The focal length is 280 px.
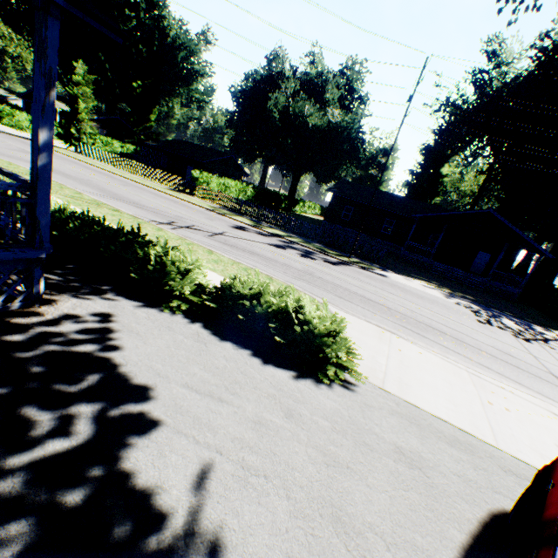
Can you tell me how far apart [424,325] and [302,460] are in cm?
850

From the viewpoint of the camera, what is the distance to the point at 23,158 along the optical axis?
60.4 feet

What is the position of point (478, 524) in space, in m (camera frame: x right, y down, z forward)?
(2.50, 3.08, 3.51)

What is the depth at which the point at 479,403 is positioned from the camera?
20.3 feet

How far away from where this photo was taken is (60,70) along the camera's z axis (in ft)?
150

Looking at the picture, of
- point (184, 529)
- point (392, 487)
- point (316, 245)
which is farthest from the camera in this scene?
point (316, 245)

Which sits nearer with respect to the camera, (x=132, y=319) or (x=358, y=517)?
(x=358, y=517)

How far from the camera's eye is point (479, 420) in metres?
5.61

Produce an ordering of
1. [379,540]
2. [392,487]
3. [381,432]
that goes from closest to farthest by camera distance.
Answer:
[379,540] → [392,487] → [381,432]

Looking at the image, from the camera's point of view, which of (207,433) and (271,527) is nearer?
(271,527)

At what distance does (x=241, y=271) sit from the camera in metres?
9.67

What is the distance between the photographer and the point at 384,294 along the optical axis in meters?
13.1

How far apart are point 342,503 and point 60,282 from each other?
641 centimetres

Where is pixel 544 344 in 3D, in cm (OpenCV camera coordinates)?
(1247, 309, 1311)

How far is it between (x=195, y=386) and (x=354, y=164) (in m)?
45.0

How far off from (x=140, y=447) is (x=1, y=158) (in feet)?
70.6

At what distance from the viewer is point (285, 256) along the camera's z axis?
14.2 metres

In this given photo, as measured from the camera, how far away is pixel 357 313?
9.47 m

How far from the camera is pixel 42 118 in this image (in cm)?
398

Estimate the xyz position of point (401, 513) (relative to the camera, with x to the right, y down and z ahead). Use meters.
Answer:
(1.46, 2.81, 3.34)

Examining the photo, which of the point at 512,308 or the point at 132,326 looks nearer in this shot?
the point at 132,326

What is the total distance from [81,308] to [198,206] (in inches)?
706

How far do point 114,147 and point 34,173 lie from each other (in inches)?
2255
